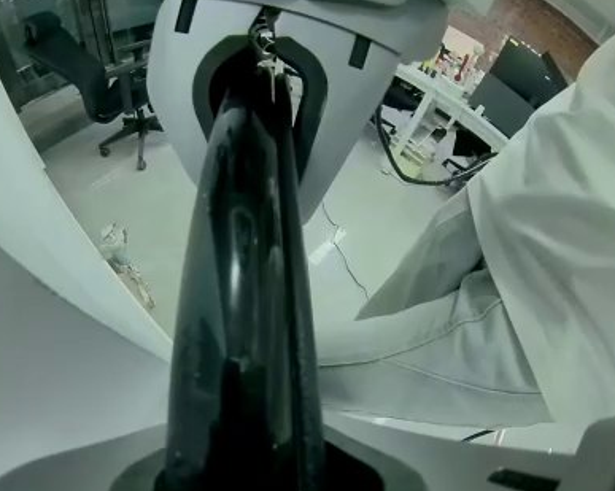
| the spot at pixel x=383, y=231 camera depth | 1.56 m |
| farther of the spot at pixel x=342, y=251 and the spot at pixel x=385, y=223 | the spot at pixel x=385, y=223 |
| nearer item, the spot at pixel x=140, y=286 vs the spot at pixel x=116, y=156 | the spot at pixel x=140, y=286 |
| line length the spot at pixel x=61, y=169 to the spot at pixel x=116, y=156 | 0.44 m |
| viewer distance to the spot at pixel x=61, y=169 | 1.16 m |
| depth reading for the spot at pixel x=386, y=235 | 1.55 m |
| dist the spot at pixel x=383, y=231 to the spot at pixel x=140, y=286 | 1.42 m |
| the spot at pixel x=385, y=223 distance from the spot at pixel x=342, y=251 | 0.44 m |
